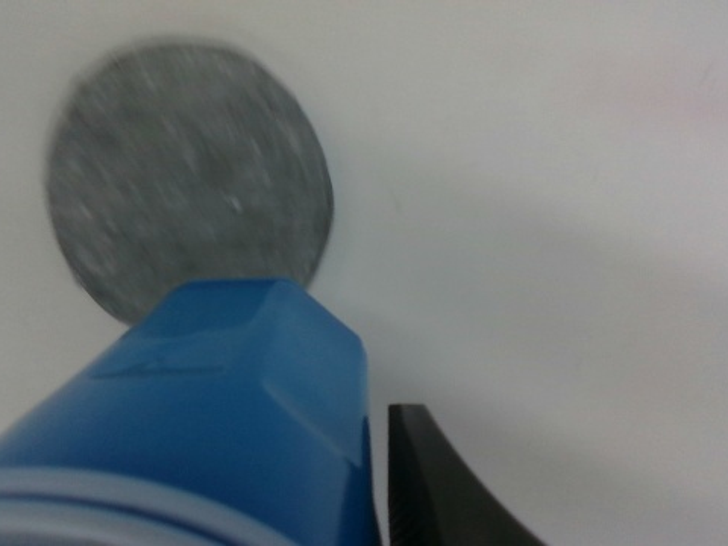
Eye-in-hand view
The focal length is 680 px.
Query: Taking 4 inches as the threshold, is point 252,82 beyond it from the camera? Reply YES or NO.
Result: YES.
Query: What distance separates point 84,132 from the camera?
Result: 8.0 inches.
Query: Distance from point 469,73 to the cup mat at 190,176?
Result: 3.4 inches.
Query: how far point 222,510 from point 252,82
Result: 4.7 inches.
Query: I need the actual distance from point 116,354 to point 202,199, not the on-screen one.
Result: 2.1 inches.
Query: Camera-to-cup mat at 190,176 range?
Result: 8.0 inches.
